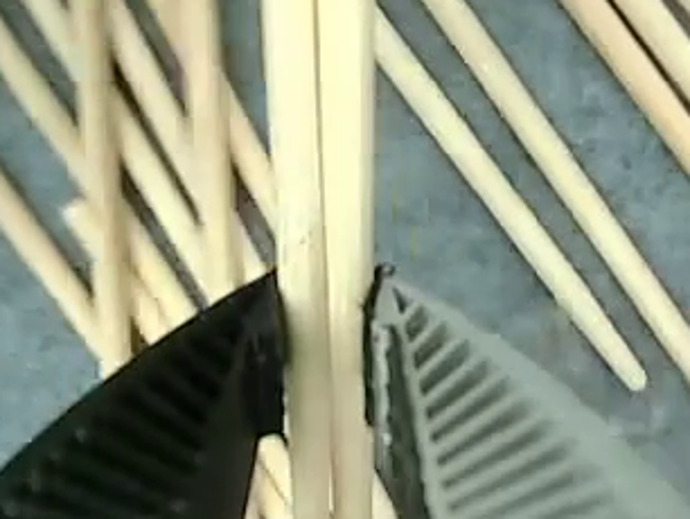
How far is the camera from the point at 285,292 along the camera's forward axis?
128mm

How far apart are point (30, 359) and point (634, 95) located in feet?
0.388

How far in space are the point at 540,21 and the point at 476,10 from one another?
1.0 cm

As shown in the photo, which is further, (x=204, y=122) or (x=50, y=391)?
(x=50, y=391)

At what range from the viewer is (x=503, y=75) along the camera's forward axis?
0.525ft

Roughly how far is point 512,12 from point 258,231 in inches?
2.26

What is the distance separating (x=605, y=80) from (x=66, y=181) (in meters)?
0.093

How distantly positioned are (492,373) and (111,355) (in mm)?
95

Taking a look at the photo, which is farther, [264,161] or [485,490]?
[264,161]

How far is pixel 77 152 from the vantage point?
0.566 ft

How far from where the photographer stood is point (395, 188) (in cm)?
17.3

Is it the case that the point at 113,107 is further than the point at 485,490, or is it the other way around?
the point at 113,107

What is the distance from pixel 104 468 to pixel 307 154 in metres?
0.041

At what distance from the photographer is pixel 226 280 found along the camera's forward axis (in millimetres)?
176

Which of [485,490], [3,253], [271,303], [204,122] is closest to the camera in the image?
[485,490]

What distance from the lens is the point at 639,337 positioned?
179 millimetres

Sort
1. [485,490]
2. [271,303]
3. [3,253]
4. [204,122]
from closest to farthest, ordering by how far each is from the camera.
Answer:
[485,490]
[271,303]
[204,122]
[3,253]

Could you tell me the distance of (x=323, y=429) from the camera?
0.140 meters

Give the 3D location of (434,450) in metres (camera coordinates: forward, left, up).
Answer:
(0.101, -0.009, -0.018)

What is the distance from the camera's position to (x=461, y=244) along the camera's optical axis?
0.176 m

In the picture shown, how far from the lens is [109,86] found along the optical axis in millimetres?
166

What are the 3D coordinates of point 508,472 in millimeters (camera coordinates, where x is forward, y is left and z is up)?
(96, -15, -19)

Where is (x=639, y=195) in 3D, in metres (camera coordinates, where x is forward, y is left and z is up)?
(0.169, -0.049, 0.011)
